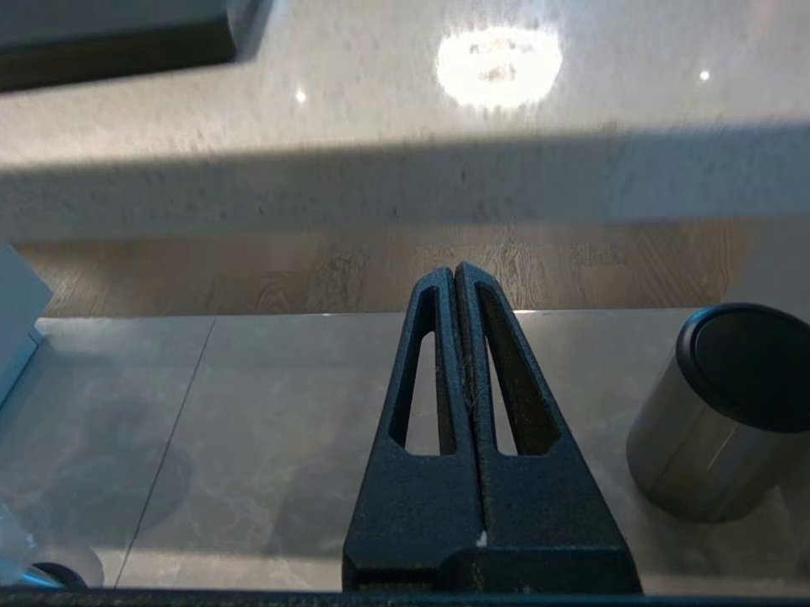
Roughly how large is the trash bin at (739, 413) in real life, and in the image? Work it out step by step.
True size ≈ 32.9 cm
Edge pixels: (687, 518), (789, 315)
Size in the image = √((789 − 687)² + (518 − 315)²) = 227 px
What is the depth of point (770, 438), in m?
0.618
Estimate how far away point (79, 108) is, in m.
0.199
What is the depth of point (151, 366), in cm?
110.2
